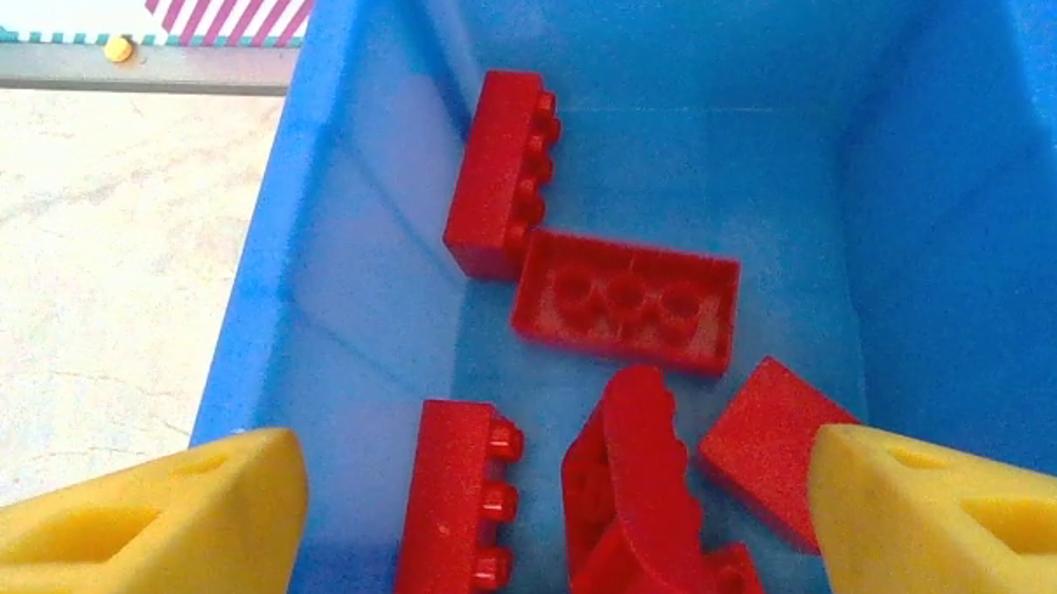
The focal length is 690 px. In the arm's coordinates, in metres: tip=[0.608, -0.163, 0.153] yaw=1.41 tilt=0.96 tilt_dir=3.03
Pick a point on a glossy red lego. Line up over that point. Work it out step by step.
Glossy red lego: pixel (755, 449)
Where the gripper would land: (578, 517)
Offset right in the picture ≈ 0.045 m
Offset up in the picture ≈ 0.015 m
Picture right, in the arm's axes = (cos(yaw), sin(yaw)) = (cos(1.41), sin(1.41)) = (0.160, 0.987)
Picture up, in the arm's axes = (-sin(yaw), cos(yaw)) = (-0.987, 0.160)
Move = offset right · picture right + offset up · picture up = 0.045 · (0.160, 0.987) + 0.015 · (-0.987, 0.160) = (-0.008, 0.047) m
Goal = tip + move = (0.608, -0.163) + (-0.008, 0.047) = (0.600, -0.116) m
Length of the move = √((-0.008)² + 0.047²) = 0.048 m
Lined up before moving (within 0.02 m)? 0.048 ≥ 0.02, so no
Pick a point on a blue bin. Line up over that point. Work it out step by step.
Blue bin: pixel (797, 25)
Where the gripper would land: (578, 517)
Offset right in the picture ≈ 0.067 m
Offset up in the picture ≈ 0.127 m
Picture right, in the arm's axes = (cos(yaw), sin(yaw)) = (cos(1.41), sin(1.41)) = (0.160, 0.987)
Picture up, in the arm's axes = (-sin(yaw), cos(yaw)) = (-0.987, 0.160)
Move = offset right · picture right + offset up · picture up = 0.067 · (0.160, 0.987) + 0.127 · (-0.987, 0.160) = (-0.115, 0.086) m
Goal = tip + move = (0.608, -0.163) + (-0.115, 0.086) = (0.493, -0.077) m
Length of the move = √((-0.115)² + 0.086²) = 0.144 m
Lined up before moving (within 0.02 m)? 0.144 ≥ 0.02, so no
